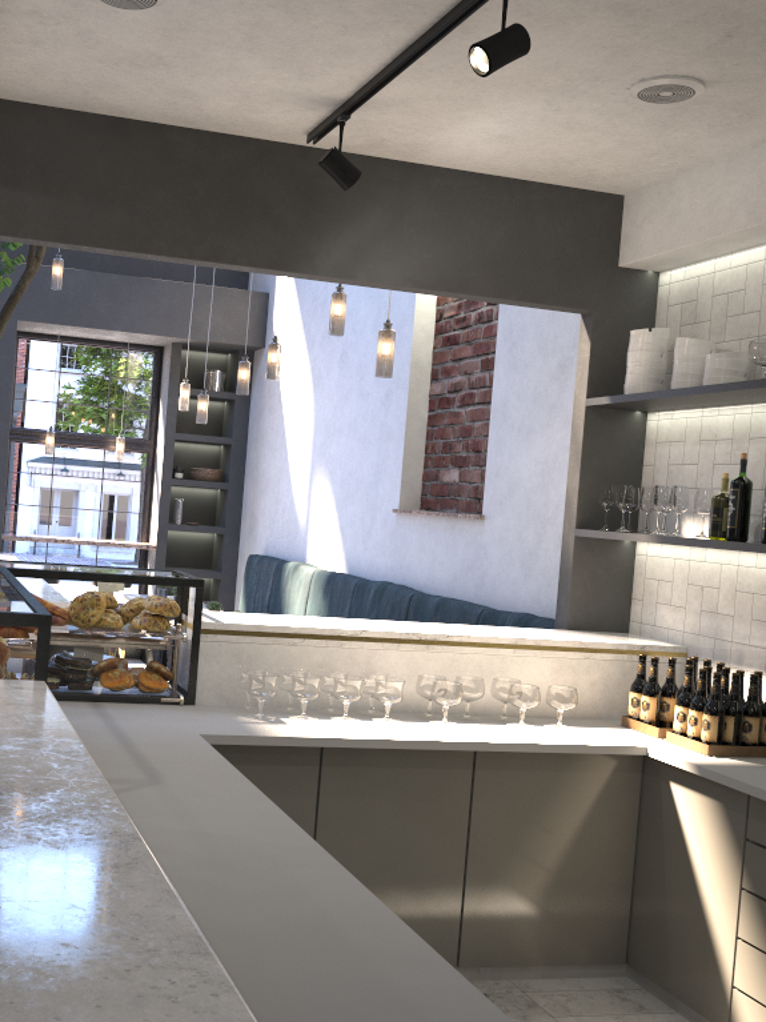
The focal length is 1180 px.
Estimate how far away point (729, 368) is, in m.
4.382
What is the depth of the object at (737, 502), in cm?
423.2
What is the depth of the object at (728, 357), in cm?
441.1
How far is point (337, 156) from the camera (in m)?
4.130
